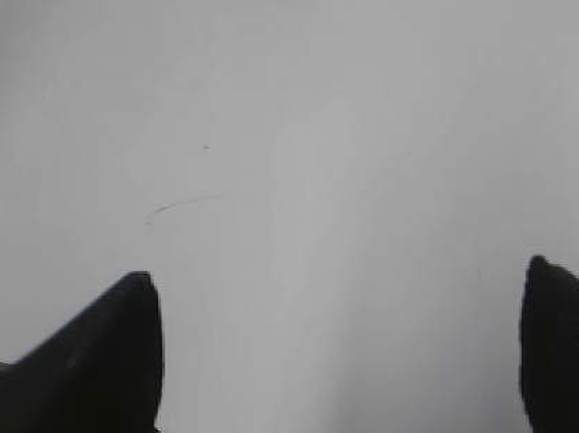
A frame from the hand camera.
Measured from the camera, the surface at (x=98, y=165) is 40.4 centimetres away.
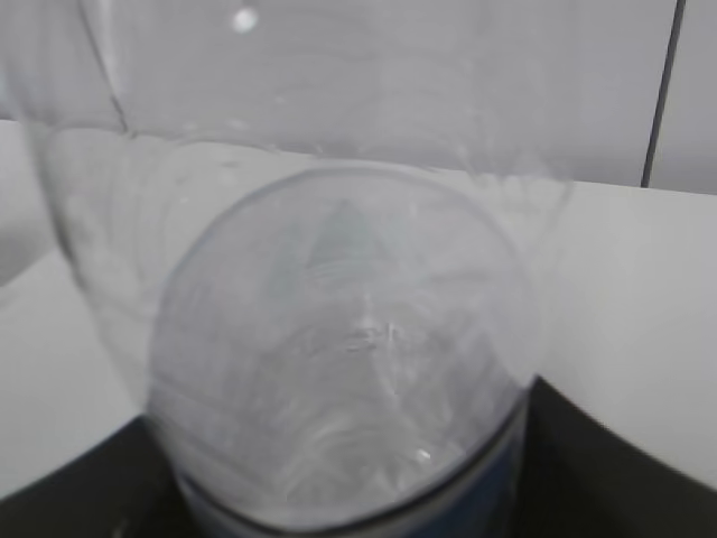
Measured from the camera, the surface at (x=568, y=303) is 24.5 centimetres away.
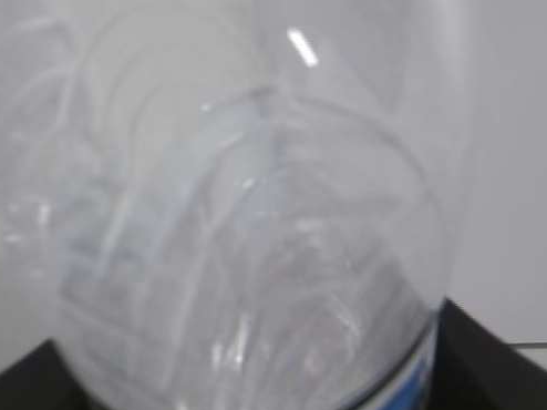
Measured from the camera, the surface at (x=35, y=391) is 7.4 centimetres away.
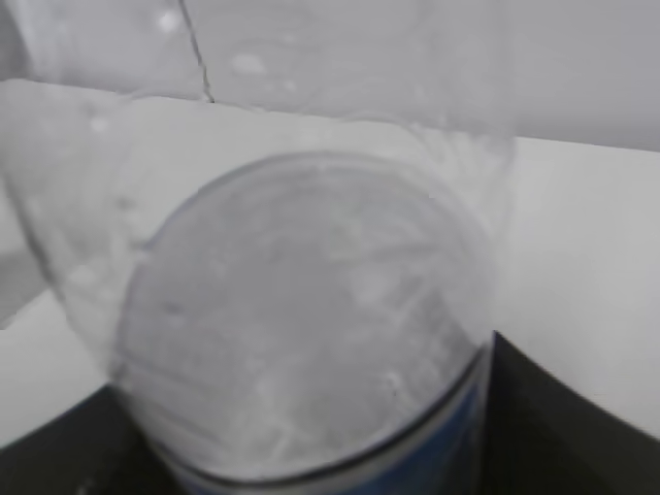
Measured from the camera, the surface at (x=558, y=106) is 33.2 centimetres away.
